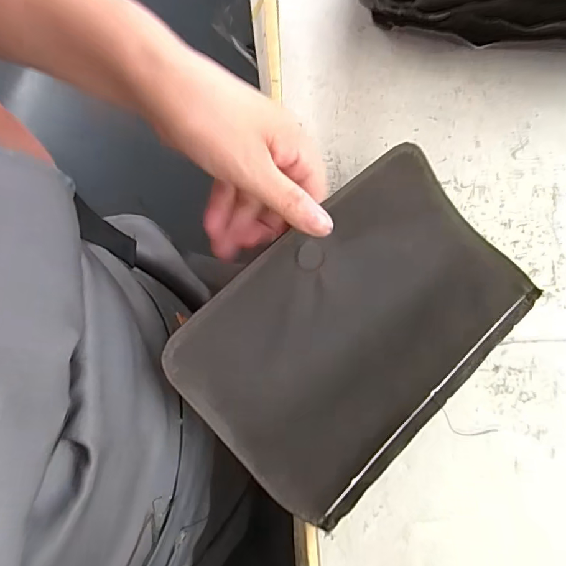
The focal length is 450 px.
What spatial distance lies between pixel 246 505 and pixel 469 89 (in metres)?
0.415

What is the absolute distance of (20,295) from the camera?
6.80 inches

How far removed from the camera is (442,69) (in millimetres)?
375

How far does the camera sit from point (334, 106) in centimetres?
35.8

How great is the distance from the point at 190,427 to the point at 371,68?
31.0 cm

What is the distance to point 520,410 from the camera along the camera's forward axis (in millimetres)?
298

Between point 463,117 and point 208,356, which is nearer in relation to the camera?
point 208,356

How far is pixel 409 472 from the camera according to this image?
0.919 ft

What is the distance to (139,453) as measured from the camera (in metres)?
0.253

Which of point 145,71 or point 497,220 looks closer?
point 145,71

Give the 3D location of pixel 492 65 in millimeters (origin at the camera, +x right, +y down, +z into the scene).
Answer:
(175, -182, 376)

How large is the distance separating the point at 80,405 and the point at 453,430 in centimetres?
22.1

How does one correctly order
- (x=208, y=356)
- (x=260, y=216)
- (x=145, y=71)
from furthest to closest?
(x=260, y=216)
(x=208, y=356)
(x=145, y=71)

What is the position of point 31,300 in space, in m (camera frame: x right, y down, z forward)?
(-0.098, 0.007, 0.176)

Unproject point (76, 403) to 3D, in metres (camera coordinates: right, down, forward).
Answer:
(-0.102, 0.059, 0.222)

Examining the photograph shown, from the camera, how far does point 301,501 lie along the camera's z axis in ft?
0.865

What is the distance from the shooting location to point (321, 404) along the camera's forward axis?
28.8cm

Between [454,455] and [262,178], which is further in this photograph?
[454,455]

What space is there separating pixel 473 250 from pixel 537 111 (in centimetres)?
14.0

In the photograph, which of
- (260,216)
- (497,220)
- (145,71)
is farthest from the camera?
(497,220)

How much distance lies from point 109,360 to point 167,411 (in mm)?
55

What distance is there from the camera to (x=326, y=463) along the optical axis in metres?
0.275

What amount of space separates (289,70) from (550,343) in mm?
284
